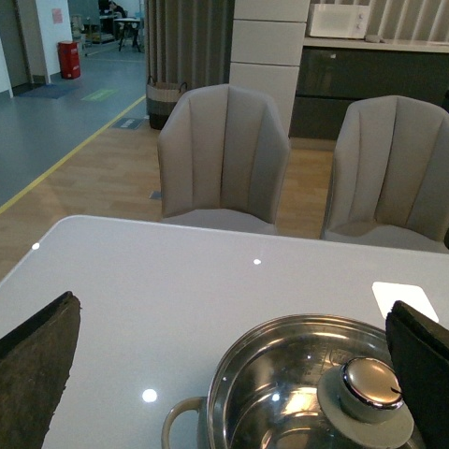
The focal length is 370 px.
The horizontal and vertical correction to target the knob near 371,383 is 11.8 centimeters right and 16.1 centimeters down.
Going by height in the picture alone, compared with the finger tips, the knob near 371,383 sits lower.
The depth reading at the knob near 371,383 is 26.9 centimeters.
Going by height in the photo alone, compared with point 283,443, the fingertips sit higher.
